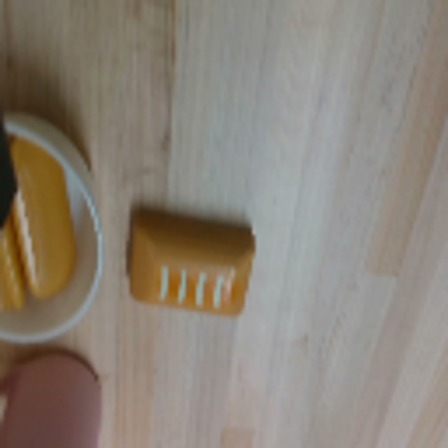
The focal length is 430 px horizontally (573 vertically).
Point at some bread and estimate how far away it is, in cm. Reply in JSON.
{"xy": [194, 264], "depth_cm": 32.4}
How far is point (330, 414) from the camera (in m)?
0.428
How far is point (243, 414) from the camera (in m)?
0.420
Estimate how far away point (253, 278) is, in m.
0.358
